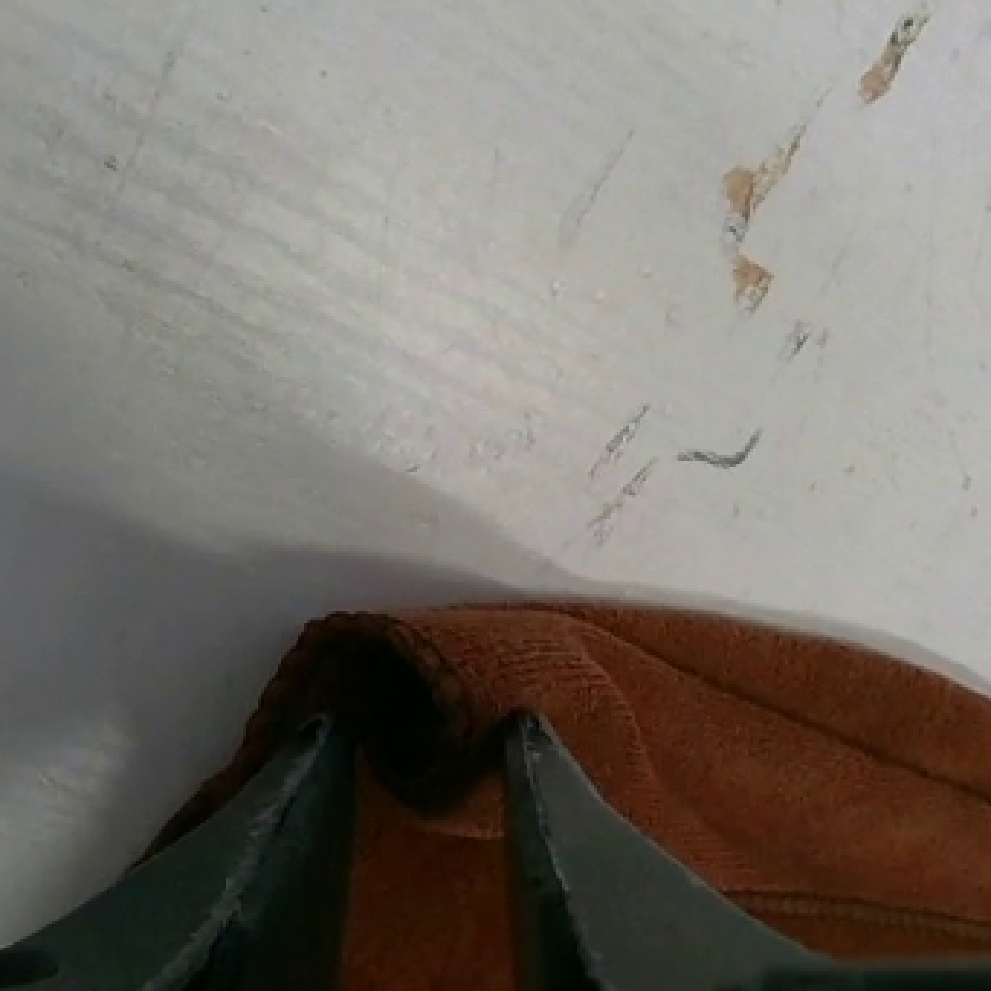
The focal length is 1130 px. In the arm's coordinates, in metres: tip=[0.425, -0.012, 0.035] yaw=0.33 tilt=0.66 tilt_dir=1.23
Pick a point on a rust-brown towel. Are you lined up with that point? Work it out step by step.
Rust-brown towel: pixel (859, 798)
Where the gripper would land if it went straight down: (401, 693)
Error right in the image ≈ 0.097 m
Error up in the image ≈ -0.047 m
Image right, in the arm's axes = (cos(yaw), sin(yaw)) = (cos(0.33), sin(0.33)) = (0.946, 0.324)
Image up, in the arm's axes = (-sin(yaw), cos(yaw)) = (-0.324, 0.946)
Move = error right × image right + error up × image up = 0.097 × (0.946, 0.324) + (-0.047) × (-0.324, 0.946) = (0.107, -0.013) m
Goal = tip + move = (0.425, -0.012) + (0.107, -0.013) = (0.532, -0.025) m
Length of the move = √(0.107² + (-0.013)²) = 0.108 m
Lined up (within 0.02 m)? 0.108 ≥ 0.02, so no
